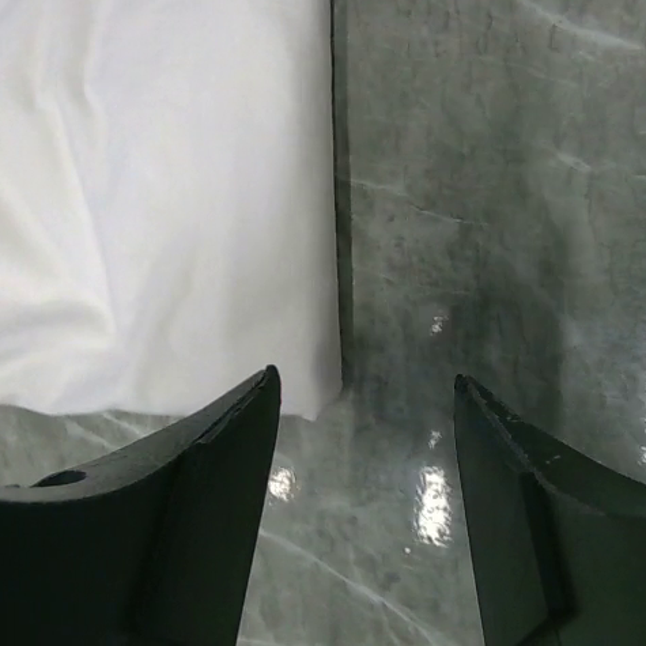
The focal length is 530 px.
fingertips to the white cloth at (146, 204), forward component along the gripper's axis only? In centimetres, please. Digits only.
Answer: 7.5
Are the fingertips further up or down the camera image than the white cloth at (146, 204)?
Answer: down
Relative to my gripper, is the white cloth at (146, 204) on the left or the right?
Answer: left
